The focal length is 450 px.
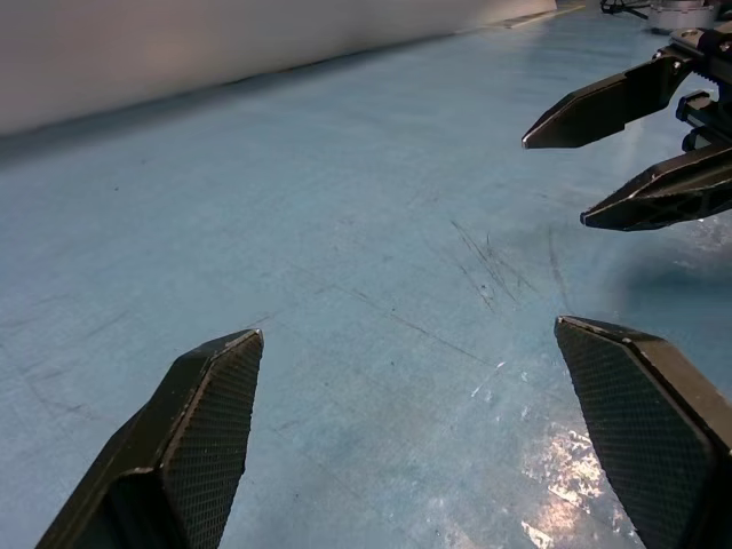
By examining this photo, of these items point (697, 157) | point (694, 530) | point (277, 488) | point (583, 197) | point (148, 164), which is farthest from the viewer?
point (148, 164)

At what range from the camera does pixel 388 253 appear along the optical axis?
8.40 inches

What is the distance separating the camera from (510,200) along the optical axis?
0.251 metres

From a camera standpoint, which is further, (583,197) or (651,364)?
(583,197)

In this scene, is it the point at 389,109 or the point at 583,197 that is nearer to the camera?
the point at 583,197

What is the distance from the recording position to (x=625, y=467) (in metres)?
0.080

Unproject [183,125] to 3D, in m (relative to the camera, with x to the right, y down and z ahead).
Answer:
(-0.164, -0.138, 0.402)

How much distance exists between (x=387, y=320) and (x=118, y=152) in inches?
11.64

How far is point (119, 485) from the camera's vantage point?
0.195 ft

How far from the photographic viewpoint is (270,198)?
0.271 m

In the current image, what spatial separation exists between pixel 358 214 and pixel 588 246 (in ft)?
0.380

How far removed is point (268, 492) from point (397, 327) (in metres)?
0.075

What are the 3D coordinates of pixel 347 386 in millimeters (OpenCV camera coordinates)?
(-7, 37, 153)

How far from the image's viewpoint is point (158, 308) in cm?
19.3

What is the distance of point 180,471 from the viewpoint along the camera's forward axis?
6.5 cm

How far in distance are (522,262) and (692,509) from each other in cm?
14.9

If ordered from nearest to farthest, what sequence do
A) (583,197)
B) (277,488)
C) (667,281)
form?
(277,488) < (667,281) < (583,197)

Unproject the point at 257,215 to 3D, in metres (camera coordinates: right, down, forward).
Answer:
(-0.061, -0.035, 0.254)

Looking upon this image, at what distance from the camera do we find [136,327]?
18.4cm

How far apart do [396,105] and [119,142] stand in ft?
0.795

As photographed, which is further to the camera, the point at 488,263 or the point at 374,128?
the point at 374,128

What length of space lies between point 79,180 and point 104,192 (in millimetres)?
39

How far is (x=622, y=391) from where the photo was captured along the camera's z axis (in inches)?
3.11
